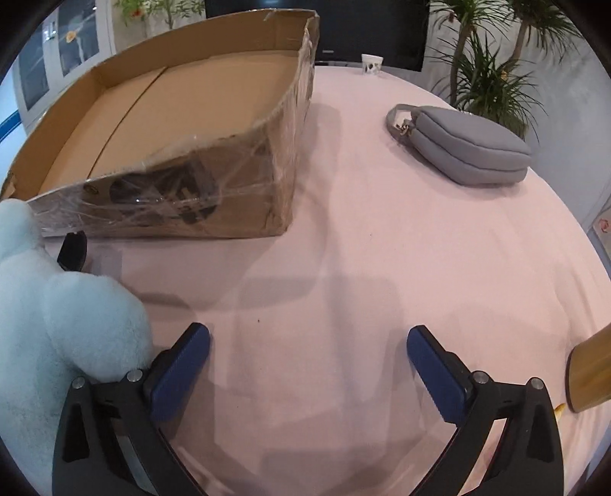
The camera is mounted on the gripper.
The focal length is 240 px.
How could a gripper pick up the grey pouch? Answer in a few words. Grip its soft sides or strap gently.
Which is further into the scene, the point at 314,226 or the point at 353,401? Reply in plain English. I think the point at 314,226.
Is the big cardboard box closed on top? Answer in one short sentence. No, its top is open.
In terms of distance to the camera, which is greater: the white cup seen at 371,63 or the grey pouch seen at 466,149? Reply in plain English. The white cup.
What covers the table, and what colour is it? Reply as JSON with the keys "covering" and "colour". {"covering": "tablecloth", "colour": "pale pink"}
